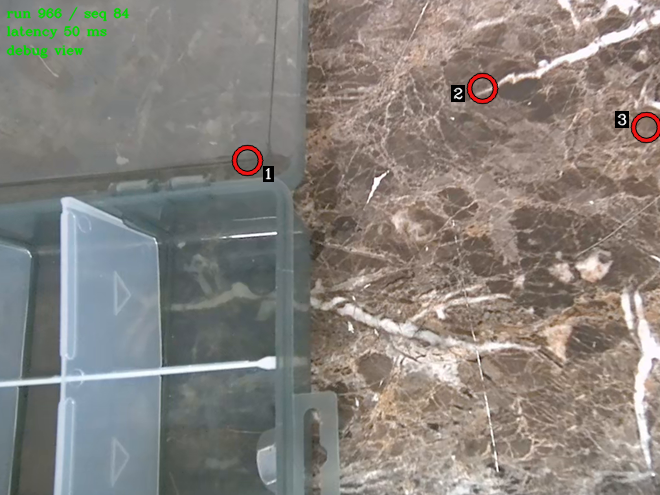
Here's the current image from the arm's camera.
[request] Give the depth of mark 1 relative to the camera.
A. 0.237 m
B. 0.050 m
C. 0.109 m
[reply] A
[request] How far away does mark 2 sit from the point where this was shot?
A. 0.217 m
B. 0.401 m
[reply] A
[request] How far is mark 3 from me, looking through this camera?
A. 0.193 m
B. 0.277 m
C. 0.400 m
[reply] A
